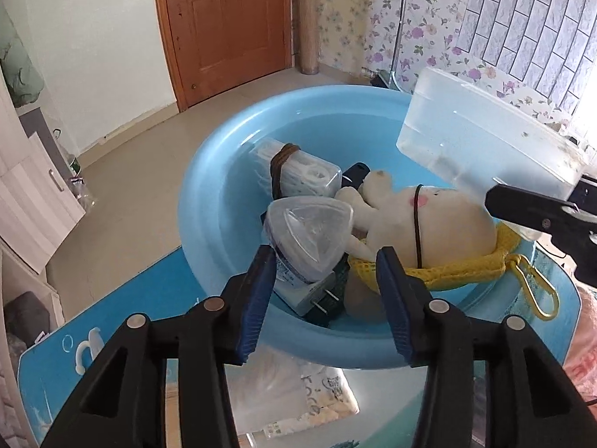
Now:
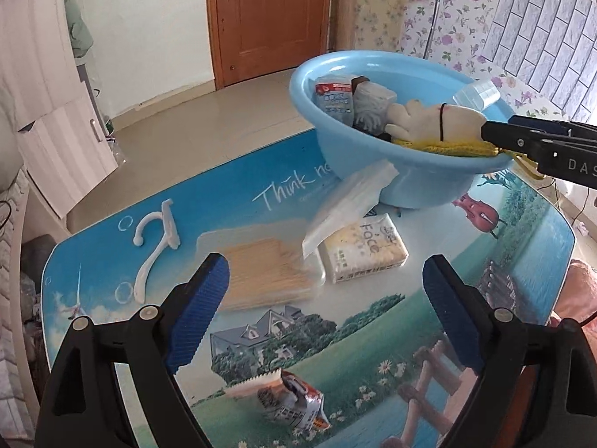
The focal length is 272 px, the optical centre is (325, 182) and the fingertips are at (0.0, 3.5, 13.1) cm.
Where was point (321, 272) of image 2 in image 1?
[250, 443]
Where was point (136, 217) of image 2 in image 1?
[75, 338]
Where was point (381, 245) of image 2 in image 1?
[323, 405]
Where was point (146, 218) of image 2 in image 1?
[81, 345]
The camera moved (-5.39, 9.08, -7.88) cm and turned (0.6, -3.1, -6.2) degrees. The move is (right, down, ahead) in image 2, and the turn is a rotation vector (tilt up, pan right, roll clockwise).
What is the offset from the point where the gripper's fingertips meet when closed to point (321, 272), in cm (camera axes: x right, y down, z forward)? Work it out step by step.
Match in image 1: (250, 443)
Lens distortion: too large to triangulate
Depth ≈ 18.6 cm
Right of the camera ≈ -0.3 cm
Down from the camera ≈ 6.4 cm
From the fingertips = (right, down, depth) − fingertips = (-0.3, 6.4, 18.6) − (0.0, 3.5, 13.1) = (-0.3, 2.9, 5.5) cm
If I closed now, would that point be between the fingertips? no
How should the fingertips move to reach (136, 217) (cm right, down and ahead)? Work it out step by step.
Match in image 1: (75, 338)
Lens distortion: too large to triangulate
Depth ≈ 23.6 cm
Right of the camera ≈ -19.9 cm
Down from the camera ≈ 3.7 cm
From the fingertips = (right, down, depth) − fingertips = (-19.9, 3.7, 23.6) − (0.0, 3.5, 13.1) = (-19.9, 0.2, 10.5) cm
If I closed now, would that point be between the fingertips? no
